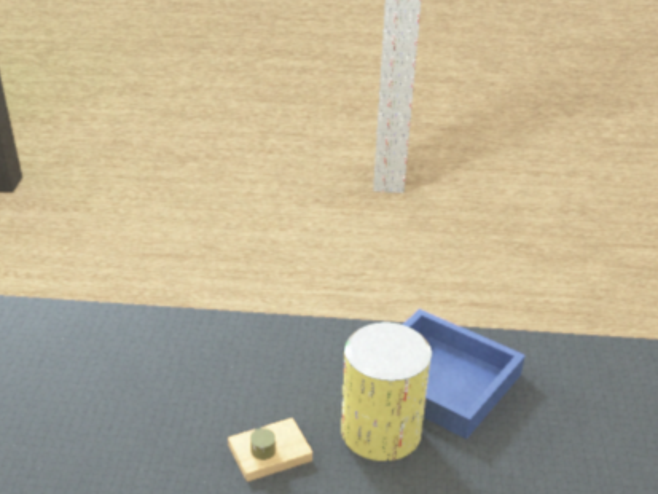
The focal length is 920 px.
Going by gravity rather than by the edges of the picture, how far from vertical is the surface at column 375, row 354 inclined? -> roughly 90°
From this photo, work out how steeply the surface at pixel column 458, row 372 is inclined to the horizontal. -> roughly 0°
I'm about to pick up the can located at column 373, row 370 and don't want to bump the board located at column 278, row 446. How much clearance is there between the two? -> roughly 4 centimetres
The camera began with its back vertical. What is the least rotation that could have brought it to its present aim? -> roughly 35°
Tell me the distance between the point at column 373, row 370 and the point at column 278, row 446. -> roughly 13 centimetres
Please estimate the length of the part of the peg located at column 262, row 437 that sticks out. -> roughly 2 centimetres
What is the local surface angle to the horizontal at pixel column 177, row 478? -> roughly 0°
